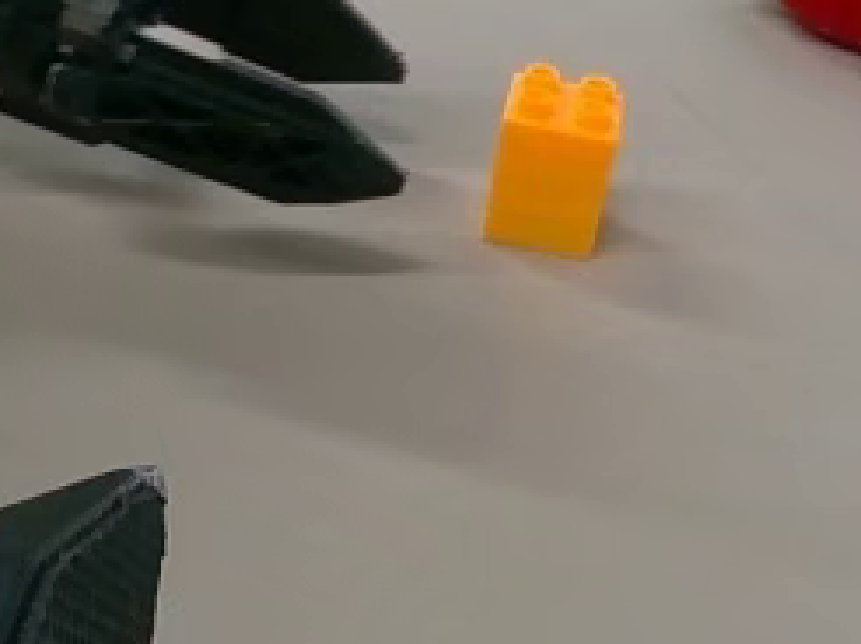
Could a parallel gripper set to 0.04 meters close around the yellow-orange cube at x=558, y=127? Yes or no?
yes

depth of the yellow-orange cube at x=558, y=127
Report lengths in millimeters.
I'd say 350 millimeters.

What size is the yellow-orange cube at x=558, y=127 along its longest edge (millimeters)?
I'd put the yellow-orange cube at x=558, y=127 at 43 millimeters.

